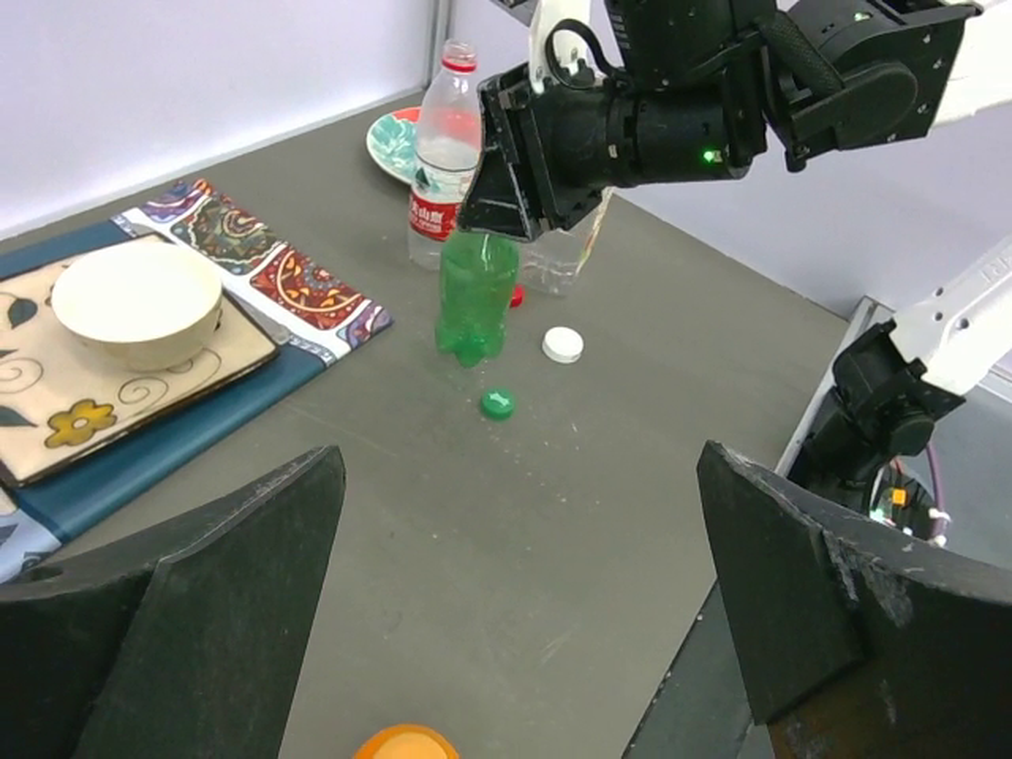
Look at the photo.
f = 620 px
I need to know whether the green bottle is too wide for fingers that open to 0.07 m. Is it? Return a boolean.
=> false
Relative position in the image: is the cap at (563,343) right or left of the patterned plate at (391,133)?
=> right
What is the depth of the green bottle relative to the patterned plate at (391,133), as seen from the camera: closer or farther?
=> closer
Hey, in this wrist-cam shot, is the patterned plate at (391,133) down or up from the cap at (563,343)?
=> up
